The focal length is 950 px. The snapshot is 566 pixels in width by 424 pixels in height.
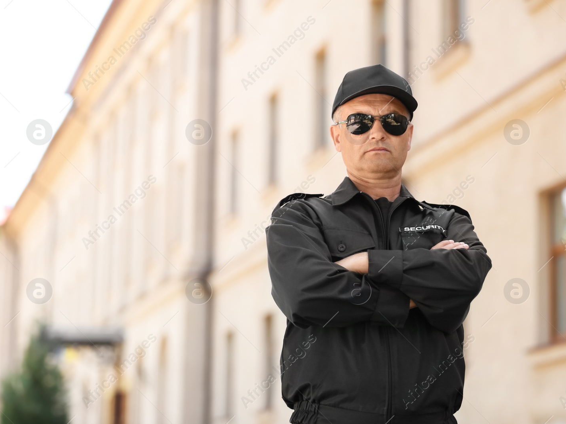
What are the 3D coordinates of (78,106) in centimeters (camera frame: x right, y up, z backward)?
(-863, 447, -3993)

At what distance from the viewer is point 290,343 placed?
3.42 m

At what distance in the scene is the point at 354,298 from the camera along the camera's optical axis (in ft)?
10.9

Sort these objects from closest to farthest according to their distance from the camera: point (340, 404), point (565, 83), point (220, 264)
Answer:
point (340, 404) < point (565, 83) < point (220, 264)

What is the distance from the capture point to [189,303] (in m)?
23.9

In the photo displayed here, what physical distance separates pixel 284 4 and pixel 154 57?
1107cm

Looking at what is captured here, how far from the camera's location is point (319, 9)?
18.5 meters

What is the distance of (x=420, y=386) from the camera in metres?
3.19

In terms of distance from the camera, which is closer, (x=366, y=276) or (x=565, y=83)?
(x=366, y=276)

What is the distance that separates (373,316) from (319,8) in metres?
15.8

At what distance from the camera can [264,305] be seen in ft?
64.8

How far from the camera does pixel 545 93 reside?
35.9 feet

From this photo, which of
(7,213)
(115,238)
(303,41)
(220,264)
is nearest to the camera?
(303,41)

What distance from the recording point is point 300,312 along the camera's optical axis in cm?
332

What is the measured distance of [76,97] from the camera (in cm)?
4018

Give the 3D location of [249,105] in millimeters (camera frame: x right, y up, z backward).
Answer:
(-784, 2492, -22184)

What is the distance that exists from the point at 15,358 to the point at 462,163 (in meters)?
49.4

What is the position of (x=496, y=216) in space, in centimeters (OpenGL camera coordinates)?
(269, -6, -1194)

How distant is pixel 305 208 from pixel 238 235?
18.4 metres

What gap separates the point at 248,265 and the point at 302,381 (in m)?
17.4

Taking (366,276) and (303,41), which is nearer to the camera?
(366,276)

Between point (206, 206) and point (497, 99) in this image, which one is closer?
point (497, 99)

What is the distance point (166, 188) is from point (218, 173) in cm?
369
